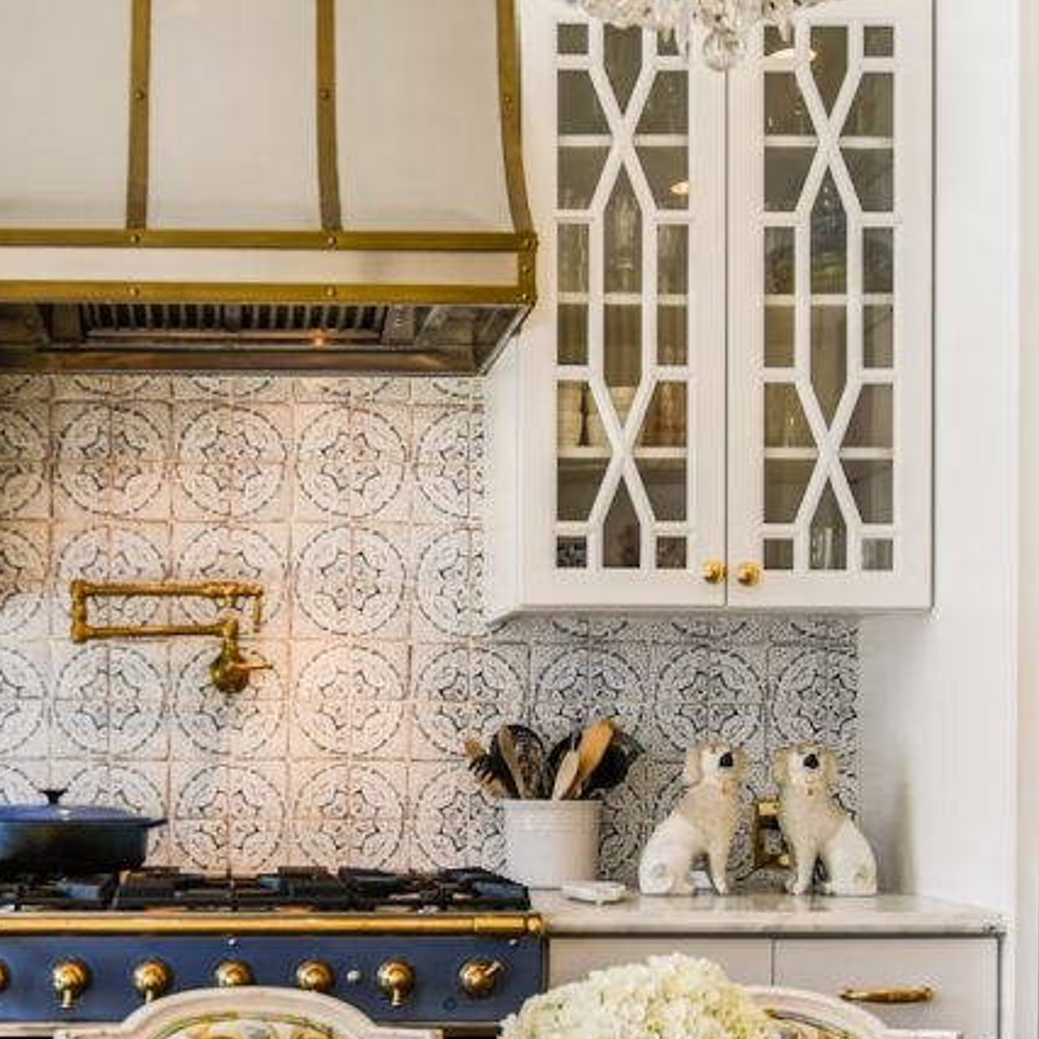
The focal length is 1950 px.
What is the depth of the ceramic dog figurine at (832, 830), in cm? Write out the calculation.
Edge pixels: (812, 744), (835, 897)
True span ≈ 26.8 cm
Span in the image = √((835 - 812)² + (897 - 744)²) = 155 px
Depth = focal length × true span / span in the image = 1950 × 26.8 / 155 = 337.2 cm
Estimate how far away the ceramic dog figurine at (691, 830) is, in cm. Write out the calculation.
Edge pixels: (702, 744), (683, 896)
True span ≈ 26.5 cm
Span in the image = √((702 - 683)² + (896 - 744)²) = 153 px
Depth = focal length × true span / span in the image = 1950 × 26.5 / 153 = 337.7 cm
